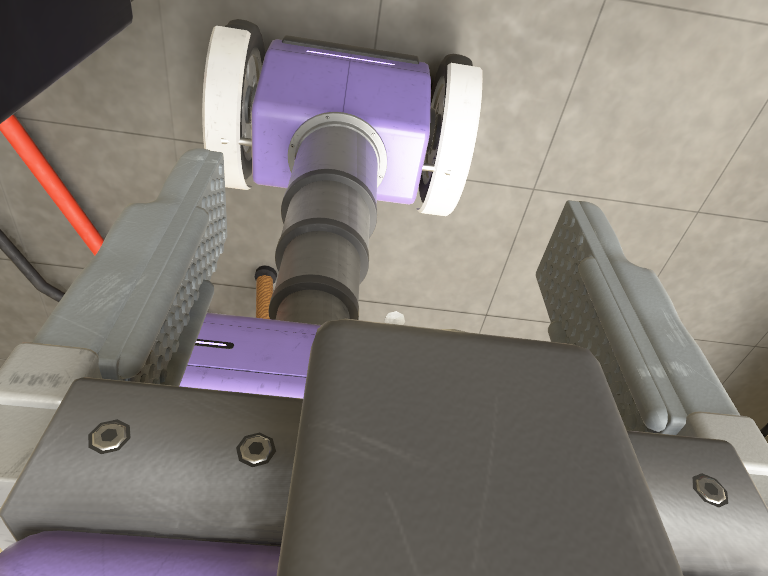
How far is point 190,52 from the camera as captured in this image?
4.255 ft

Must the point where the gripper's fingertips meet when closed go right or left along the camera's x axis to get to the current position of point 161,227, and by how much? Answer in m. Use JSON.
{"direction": "left", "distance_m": 0.049}

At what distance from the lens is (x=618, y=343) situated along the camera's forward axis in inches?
4.38

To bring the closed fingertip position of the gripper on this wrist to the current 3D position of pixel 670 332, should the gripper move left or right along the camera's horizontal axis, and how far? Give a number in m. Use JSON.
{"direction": "right", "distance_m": 0.057}

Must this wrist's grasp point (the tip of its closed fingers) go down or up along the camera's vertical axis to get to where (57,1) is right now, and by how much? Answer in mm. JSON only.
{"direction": "up", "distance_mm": 299}

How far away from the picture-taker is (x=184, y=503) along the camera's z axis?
6.1 centimetres

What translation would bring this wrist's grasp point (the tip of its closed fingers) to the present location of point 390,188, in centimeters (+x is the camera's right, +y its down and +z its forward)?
(1.1, -18.5, 95.7)

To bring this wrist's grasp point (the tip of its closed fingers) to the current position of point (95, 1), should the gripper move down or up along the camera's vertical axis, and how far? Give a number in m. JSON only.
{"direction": "up", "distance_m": 0.344}

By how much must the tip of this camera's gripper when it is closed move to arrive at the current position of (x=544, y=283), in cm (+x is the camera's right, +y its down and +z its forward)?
(4.5, 1.9, 0.3)

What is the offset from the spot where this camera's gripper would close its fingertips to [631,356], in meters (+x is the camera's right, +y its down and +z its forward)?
(0.047, 0.034, -0.050)

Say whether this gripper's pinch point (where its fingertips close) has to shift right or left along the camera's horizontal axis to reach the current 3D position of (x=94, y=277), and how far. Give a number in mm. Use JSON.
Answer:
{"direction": "left", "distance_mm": 56}

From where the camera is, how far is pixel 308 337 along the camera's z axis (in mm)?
493

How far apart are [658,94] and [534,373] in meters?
1.546

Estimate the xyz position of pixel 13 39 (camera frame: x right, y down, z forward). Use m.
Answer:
(-0.367, -0.246, 0.534)

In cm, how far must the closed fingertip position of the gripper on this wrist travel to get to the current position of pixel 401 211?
144.3

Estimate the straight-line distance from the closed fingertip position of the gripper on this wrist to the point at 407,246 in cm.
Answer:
151.6

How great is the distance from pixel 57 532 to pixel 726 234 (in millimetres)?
1910

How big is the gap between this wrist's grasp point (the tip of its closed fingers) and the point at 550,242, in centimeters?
4.8

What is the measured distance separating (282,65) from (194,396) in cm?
111.2

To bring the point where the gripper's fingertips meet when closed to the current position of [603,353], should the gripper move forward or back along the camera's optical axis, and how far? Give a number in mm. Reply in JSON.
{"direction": "back", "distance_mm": 36}
